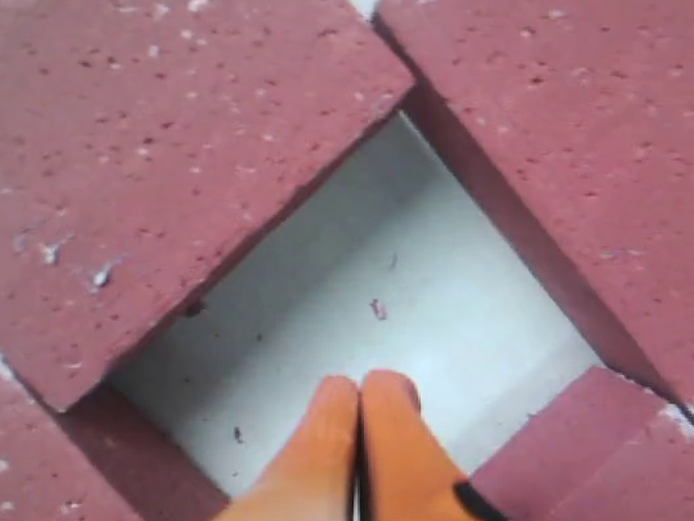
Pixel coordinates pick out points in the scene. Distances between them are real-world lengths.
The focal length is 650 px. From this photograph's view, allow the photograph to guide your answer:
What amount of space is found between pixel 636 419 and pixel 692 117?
3.13 inches

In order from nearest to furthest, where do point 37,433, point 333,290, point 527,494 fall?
1. point 37,433
2. point 527,494
3. point 333,290

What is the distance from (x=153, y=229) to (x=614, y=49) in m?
0.123

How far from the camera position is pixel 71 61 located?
0.156 metres

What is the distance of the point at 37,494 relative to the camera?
156mm

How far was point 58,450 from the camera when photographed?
6.13 inches

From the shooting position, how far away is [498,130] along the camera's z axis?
162mm

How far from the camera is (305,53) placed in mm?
157

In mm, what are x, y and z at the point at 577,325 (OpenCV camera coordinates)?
(75, 21, 209)

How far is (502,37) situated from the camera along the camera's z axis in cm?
16.0

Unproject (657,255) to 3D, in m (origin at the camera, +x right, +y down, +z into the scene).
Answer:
(0.080, -0.001, 0.165)

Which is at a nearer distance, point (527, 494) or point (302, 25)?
point (302, 25)

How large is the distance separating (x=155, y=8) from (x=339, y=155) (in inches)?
2.18

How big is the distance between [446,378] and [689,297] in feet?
0.258

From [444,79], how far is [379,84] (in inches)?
0.66

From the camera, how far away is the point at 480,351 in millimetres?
213

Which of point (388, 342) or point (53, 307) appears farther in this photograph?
point (388, 342)

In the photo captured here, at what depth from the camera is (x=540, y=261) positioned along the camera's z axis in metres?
0.189

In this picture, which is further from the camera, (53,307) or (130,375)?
(130,375)

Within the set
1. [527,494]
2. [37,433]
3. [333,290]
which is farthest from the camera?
[333,290]

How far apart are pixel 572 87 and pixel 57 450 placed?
0.153 metres

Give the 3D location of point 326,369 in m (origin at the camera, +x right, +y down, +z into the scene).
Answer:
(-0.007, 0.035, 0.211)

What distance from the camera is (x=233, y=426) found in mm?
211
